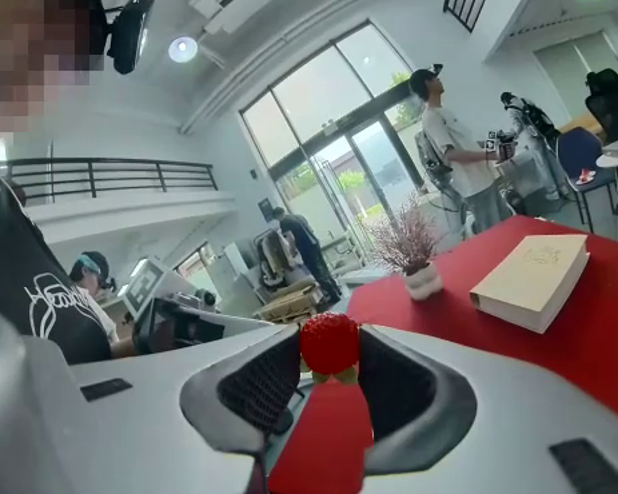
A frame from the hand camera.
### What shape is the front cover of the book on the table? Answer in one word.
Rectangular

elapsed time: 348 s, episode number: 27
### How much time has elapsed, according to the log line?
The elapsed time is 348 s.

### What depth would a depth sensor at the camera report for the spot at (179, 128)? Roughly is fine.
Roughly 3.9 m from the viewpoint.

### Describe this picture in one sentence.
A gripper holds a red, strawberry-like object near a red table with a thick book and a small potted plant, while several people stand or work in a bright room with tall windows.

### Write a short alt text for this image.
A gripper grasps a red berry-like object beside a red table in a bright, busy workspace.

### From where the camera stands, is the spot at (194, 110) or the strawberry at pixel (331, 345) closer?
Going with the strawberry at pixel (331, 345).

### How much is the distance from the strawberry at pixel (331, 345) to the spot at (378, 130)? Roughly is fine.
About 4.1 m, straight-line.

